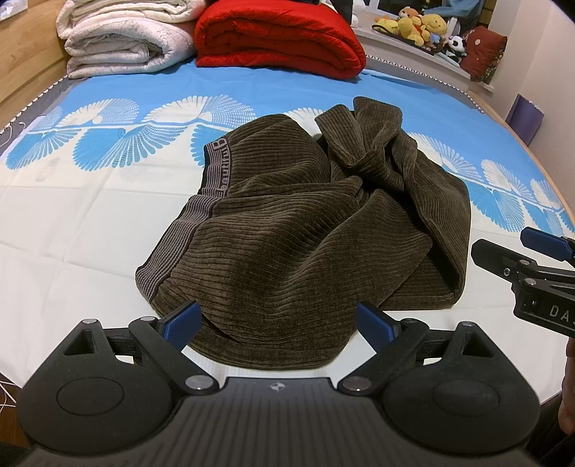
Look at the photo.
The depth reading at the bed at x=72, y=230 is 0.312 m.
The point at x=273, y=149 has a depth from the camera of 0.380 m.
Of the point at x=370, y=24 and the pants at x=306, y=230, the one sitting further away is the point at x=370, y=24.
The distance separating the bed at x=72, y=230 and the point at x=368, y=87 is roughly 0.922 m.
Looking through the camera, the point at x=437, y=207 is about 0.367 m away.
